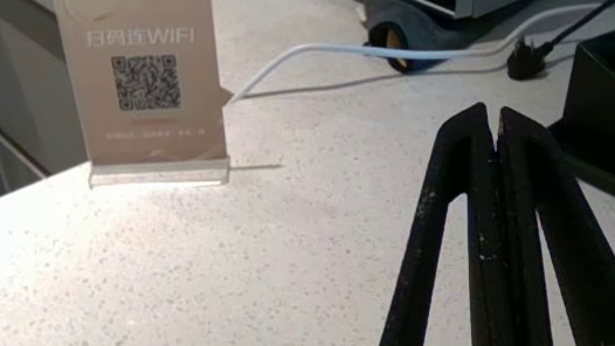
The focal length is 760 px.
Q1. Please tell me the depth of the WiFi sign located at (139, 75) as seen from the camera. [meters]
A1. 0.560m, roughly.

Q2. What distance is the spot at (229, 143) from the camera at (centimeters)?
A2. It's about 63.6cm away.

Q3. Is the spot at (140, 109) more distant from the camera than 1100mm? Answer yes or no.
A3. No

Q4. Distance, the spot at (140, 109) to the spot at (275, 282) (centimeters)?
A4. Somewhere around 16.8cm.

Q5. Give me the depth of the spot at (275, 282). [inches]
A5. It's 19.8in away.

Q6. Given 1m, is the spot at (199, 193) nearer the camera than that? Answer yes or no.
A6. Yes

